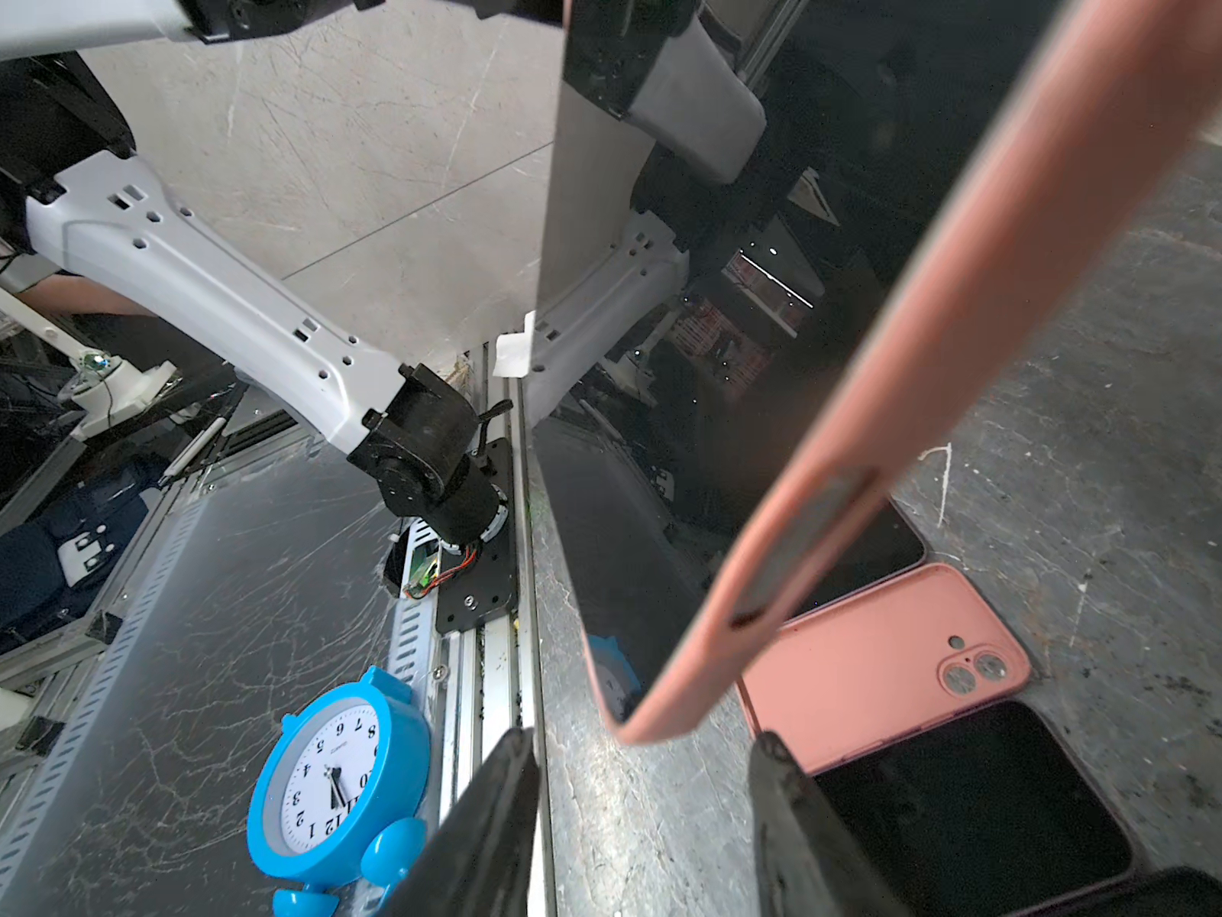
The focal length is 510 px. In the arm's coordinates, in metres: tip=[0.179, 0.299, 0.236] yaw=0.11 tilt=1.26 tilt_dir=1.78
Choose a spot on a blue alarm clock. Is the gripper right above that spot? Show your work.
Blue alarm clock: at (334, 787)
Where the gripper would land: (785, 911)
Offset right in the picture ≈ -0.269 m
Offset up in the picture ≈ 0.061 m
Picture right, in the arm's axes = (cos(yaw), sin(yaw)) = (cos(0.11), sin(0.11)) = (0.994, 0.110)
Picture up, in the arm's axes = (-sin(yaw), cos(yaw)) = (-0.110, 0.994)
Move = offset right * picture right + offset up * picture up = -0.269 * (0.994, 0.110) + 0.061 * (-0.110, 0.994) = (-0.274, 0.031) m
Goal = tip + move = (0.179, 0.299) + (-0.274, 0.031) = (-0.095, 0.330) m
Length of the move = sqrt((-0.274)^2 + 0.031^2) = 0.276 m
Lined up (within 0.02 m)? 0.276 >= 0.02, so no
